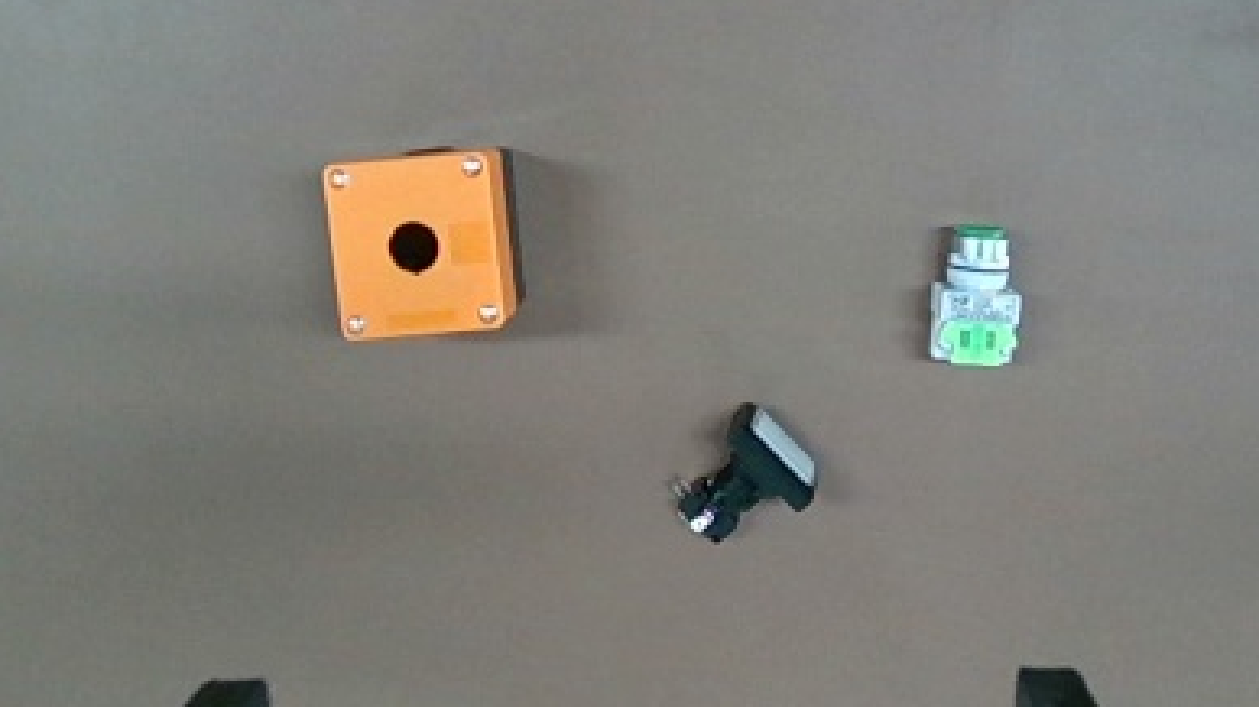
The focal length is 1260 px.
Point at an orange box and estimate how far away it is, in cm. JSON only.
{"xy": [420, 222], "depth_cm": 54.0}
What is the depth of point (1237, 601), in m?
0.63
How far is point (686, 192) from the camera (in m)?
0.60
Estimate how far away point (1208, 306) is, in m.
0.61
